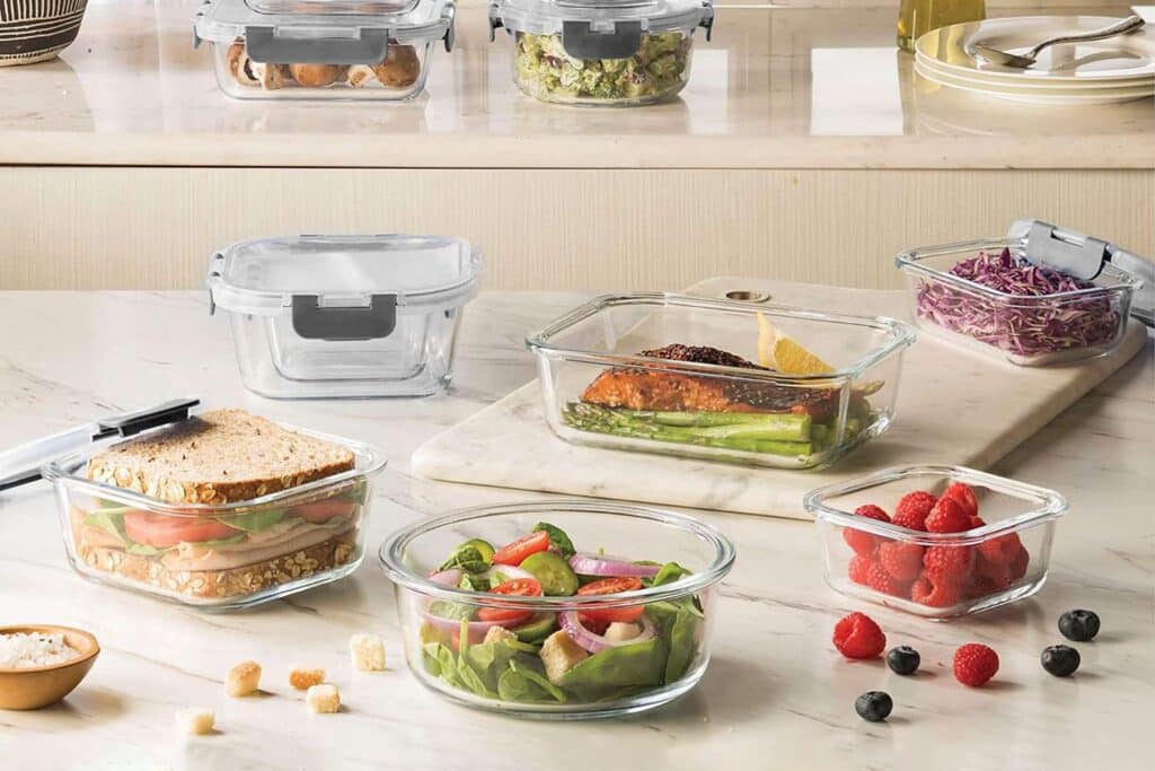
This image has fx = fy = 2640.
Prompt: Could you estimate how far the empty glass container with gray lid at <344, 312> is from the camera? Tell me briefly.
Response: Somewhere near 1.46 m.

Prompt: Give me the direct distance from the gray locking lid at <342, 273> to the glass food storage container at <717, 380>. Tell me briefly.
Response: Best guess: 0.27 m.

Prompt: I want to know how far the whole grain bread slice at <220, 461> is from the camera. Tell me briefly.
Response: I'd say 1.25 m.

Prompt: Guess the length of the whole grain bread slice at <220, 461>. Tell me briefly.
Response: Maybe 0.12 m.

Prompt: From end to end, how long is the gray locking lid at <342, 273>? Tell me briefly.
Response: About 0.16 m.

